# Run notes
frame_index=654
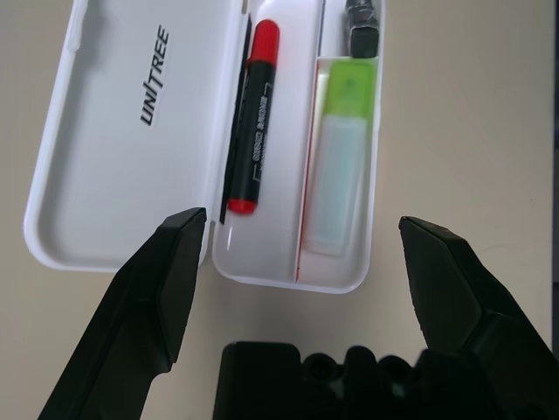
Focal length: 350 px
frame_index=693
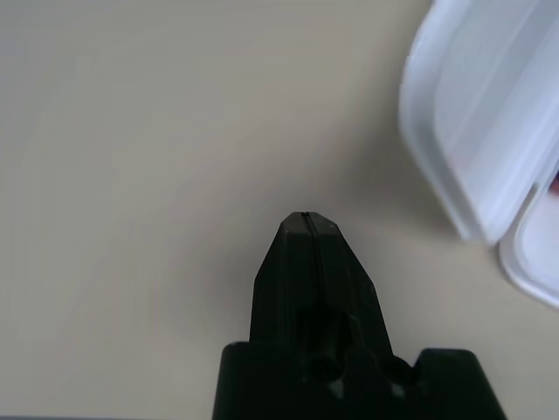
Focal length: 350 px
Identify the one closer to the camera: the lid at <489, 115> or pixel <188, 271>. the lid at <489, 115>
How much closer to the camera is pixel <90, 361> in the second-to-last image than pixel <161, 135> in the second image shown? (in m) 0.118 meters
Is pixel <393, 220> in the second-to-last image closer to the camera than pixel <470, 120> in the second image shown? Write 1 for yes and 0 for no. 0
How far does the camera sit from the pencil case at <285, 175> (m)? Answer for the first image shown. about 0.205 meters
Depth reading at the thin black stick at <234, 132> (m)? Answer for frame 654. about 0.207 meters
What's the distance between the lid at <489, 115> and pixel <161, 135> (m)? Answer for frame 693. about 0.149 meters
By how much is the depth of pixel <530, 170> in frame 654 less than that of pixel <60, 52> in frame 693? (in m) 0.034 meters
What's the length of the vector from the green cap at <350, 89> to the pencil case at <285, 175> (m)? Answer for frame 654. about 0.062 meters
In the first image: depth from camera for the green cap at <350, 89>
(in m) about 0.200 meters
